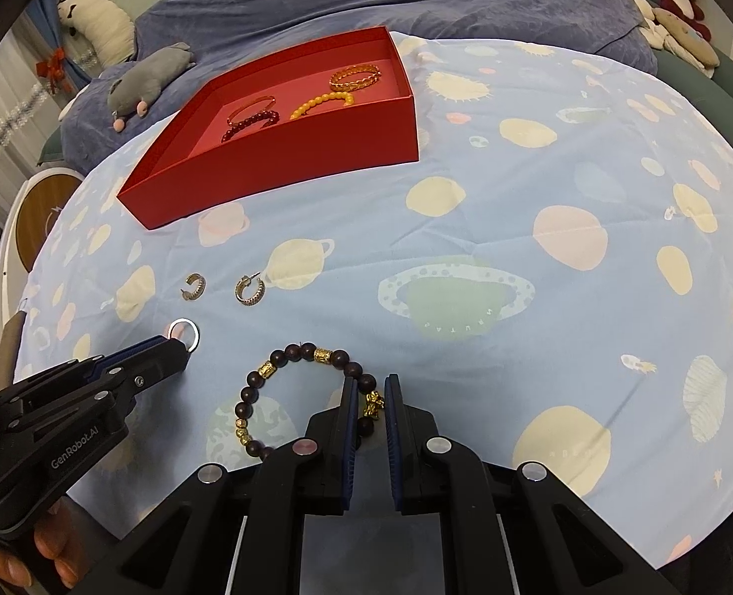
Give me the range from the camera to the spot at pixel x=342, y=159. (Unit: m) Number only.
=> 0.184
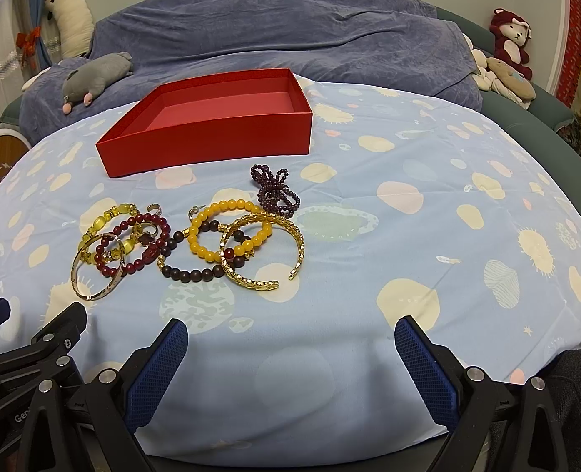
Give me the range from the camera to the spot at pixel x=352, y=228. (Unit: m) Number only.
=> 0.197
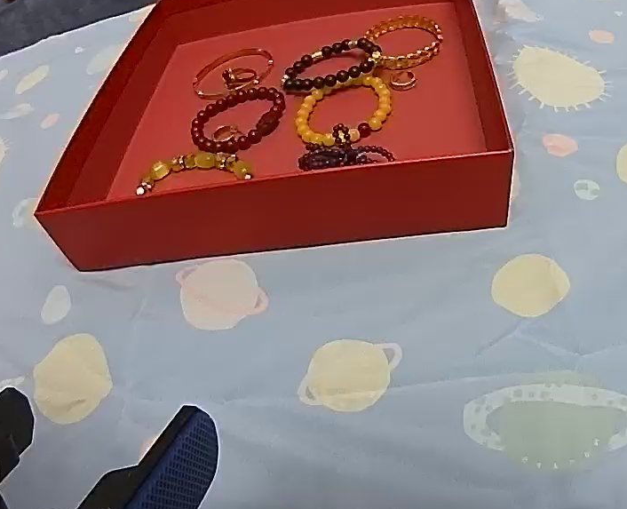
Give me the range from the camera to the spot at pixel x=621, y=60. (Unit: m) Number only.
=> 0.313
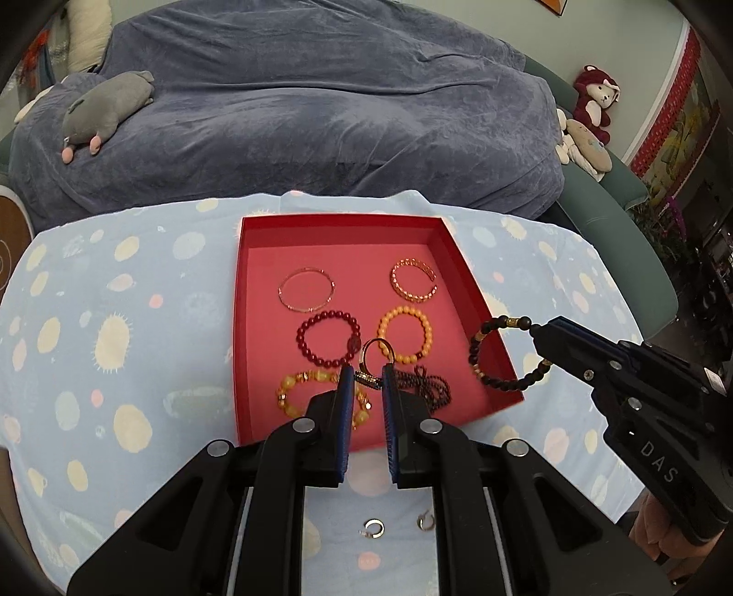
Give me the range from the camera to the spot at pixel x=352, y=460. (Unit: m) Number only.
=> 0.208
